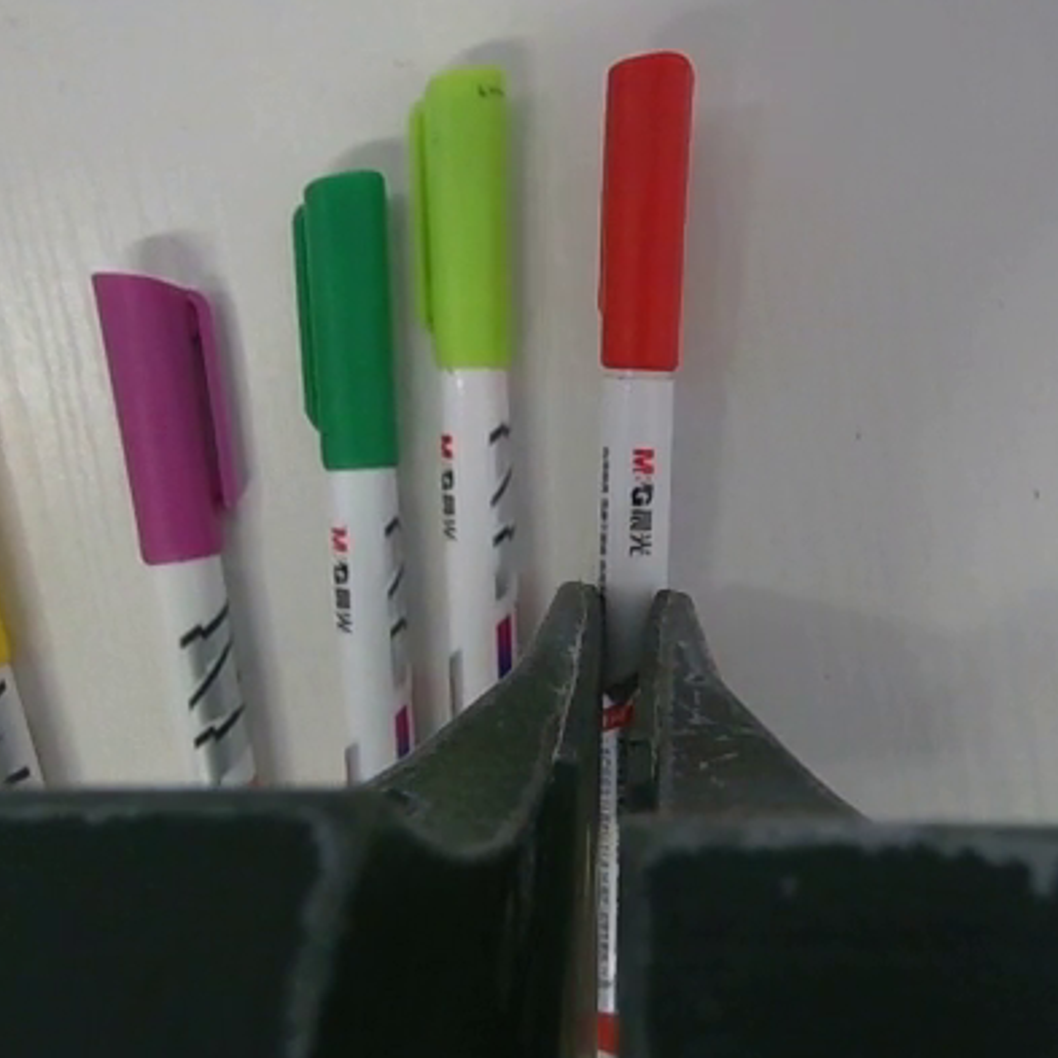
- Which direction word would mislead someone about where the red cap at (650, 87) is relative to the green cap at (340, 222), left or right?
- Left
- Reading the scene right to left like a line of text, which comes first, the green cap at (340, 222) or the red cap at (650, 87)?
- The red cap
